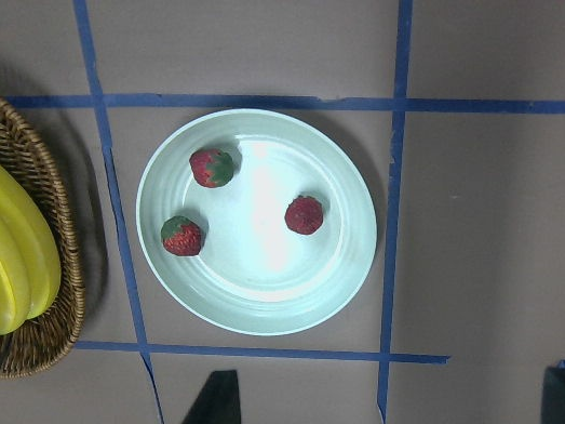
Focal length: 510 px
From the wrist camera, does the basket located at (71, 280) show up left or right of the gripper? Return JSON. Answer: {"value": "left"}
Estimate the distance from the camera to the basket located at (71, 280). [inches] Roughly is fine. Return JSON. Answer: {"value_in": 17}
